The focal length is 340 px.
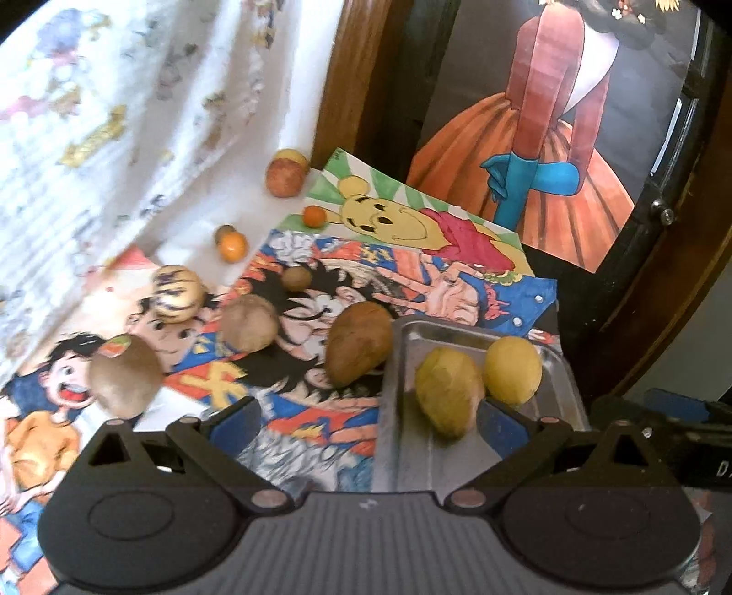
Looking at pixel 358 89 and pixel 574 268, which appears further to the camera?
pixel 574 268

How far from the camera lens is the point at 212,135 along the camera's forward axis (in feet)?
1.058

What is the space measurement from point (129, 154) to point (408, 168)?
2.175ft

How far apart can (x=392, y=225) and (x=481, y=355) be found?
26.1 cm

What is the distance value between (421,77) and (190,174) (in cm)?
56.8

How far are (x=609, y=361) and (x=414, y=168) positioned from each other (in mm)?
778

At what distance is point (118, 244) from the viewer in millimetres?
253

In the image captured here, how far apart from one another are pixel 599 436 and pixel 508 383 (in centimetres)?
17.9

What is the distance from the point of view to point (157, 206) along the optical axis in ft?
0.944

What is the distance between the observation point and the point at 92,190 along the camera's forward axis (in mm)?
184

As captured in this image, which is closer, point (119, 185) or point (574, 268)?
point (119, 185)

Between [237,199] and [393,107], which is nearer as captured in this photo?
[237,199]

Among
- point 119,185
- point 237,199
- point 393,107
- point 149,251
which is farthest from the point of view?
point 393,107

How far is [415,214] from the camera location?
1.781 ft

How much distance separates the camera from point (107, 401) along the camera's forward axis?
16.9 cm

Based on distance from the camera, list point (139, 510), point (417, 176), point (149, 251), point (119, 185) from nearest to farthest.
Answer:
point (139, 510), point (119, 185), point (149, 251), point (417, 176)

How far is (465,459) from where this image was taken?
240 mm

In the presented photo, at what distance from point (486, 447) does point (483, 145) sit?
683mm

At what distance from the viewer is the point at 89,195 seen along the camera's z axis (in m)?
0.183

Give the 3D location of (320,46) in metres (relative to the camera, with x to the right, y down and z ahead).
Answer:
(-0.082, -0.453, 0.433)

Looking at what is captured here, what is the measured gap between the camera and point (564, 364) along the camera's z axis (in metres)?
0.325

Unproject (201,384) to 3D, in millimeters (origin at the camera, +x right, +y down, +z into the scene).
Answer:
(-127, 51, 232)

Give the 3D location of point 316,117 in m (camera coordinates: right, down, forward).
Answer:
(-0.093, -0.351, 0.522)
